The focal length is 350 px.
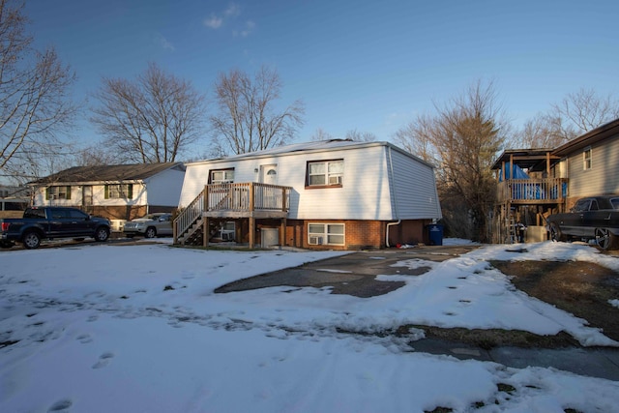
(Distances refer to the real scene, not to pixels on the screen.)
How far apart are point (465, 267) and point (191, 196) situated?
1448 centimetres

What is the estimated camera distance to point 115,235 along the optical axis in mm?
22719

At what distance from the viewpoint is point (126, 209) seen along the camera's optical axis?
2684cm

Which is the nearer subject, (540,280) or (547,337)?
(547,337)

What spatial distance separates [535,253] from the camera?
9.38m

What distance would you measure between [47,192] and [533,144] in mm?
45109

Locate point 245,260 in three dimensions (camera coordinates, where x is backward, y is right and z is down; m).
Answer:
(-9.56, -1.77, 1.49)

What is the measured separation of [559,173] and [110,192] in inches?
1198

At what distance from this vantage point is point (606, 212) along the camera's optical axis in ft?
31.2

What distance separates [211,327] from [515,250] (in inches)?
382

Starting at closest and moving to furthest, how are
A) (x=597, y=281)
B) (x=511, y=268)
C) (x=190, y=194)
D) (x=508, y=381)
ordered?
(x=508, y=381) → (x=597, y=281) → (x=511, y=268) → (x=190, y=194)

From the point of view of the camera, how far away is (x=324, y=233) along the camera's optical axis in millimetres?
15352

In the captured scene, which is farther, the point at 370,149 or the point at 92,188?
the point at 92,188

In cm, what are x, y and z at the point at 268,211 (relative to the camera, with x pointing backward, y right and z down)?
(-1462, -173, 20)

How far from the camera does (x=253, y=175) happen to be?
16.9 meters

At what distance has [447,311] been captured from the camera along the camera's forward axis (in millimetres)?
4629

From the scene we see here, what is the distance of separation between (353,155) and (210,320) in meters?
11.2

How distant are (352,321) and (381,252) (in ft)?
24.8

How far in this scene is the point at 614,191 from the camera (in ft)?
42.3

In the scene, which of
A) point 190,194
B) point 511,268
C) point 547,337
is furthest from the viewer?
point 190,194

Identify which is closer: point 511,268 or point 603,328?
point 603,328

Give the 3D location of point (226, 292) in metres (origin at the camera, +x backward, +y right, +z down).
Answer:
(-6.17, -1.47, 1.53)

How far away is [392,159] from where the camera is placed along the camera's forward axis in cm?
1423
